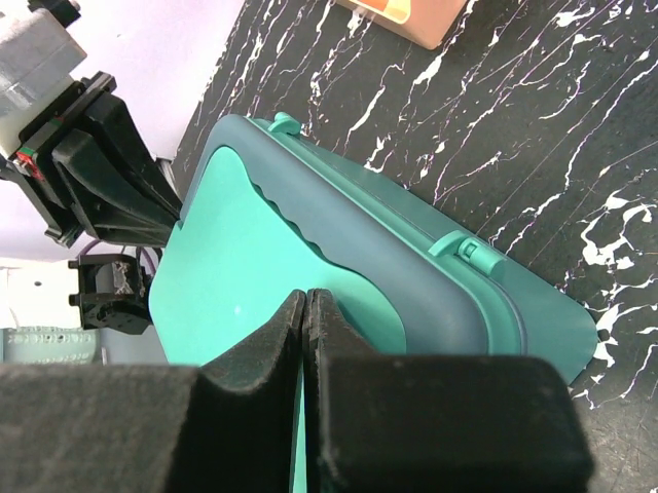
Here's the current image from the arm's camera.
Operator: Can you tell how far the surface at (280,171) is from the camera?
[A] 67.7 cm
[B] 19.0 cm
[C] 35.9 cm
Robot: [B]
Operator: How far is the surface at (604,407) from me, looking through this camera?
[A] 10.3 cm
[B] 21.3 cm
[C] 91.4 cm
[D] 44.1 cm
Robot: [B]
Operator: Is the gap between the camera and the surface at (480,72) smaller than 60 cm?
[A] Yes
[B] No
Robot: [A]
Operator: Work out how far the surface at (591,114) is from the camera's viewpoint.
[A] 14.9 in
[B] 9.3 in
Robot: [B]
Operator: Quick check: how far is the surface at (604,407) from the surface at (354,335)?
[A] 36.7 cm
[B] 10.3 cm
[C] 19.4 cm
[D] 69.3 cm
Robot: [C]
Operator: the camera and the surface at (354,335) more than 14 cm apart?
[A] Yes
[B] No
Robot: [B]
